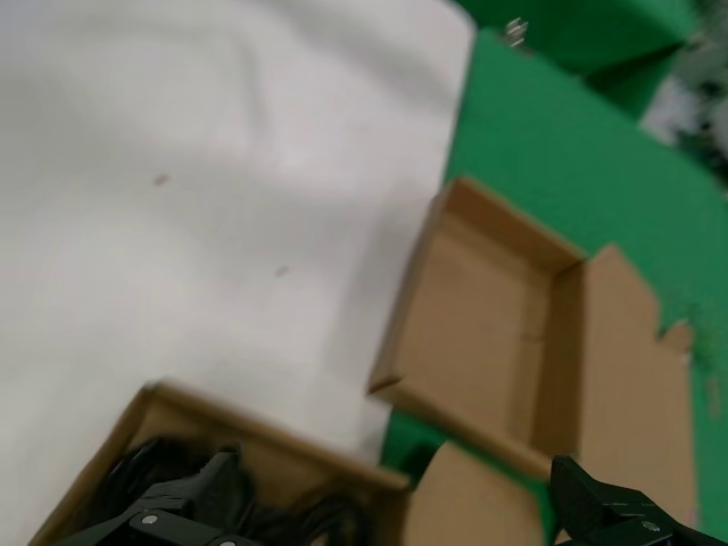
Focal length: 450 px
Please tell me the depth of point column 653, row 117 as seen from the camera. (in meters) About 2.649 m.
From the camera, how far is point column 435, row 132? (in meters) That's 0.554 m.
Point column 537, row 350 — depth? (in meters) That's 0.476 m.
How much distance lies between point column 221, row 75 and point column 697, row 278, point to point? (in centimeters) 72.4 cm
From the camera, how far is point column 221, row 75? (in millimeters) That's 442 mm.
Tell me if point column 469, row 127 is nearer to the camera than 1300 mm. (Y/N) Y.
